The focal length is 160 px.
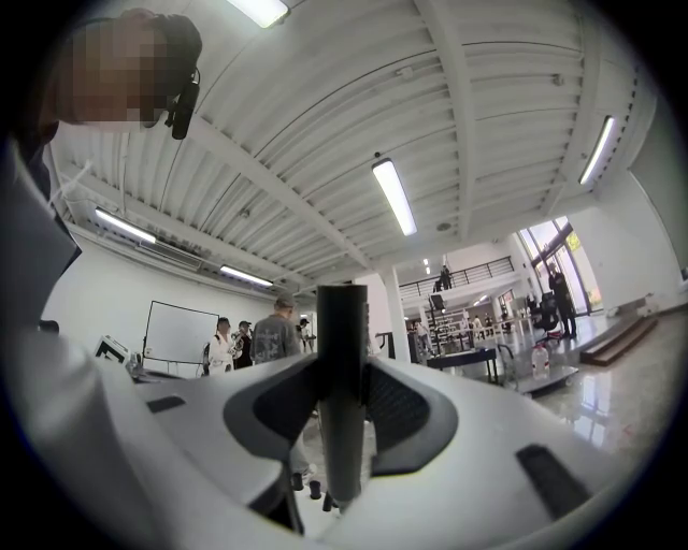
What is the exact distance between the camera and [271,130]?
1.08 m

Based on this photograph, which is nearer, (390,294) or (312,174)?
(312,174)

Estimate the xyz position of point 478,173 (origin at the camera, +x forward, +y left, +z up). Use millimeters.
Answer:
(1454, -1698, 1226)

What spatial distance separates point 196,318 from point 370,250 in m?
3.49

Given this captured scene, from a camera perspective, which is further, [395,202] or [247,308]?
[247,308]

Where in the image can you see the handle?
(341, 366)

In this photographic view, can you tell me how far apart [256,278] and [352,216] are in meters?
2.31

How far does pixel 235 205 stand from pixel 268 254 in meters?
1.30

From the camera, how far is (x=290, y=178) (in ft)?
5.22

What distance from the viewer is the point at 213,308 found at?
3.22m

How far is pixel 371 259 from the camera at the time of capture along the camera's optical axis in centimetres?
348.9

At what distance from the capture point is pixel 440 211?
2139 mm

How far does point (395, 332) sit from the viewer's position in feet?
8.98

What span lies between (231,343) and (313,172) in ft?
8.27

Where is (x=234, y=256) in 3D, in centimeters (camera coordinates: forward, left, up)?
(262.8, 197.7, 28.5)

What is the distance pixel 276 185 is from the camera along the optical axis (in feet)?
5.06

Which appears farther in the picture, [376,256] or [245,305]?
[245,305]

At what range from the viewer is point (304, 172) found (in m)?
1.54
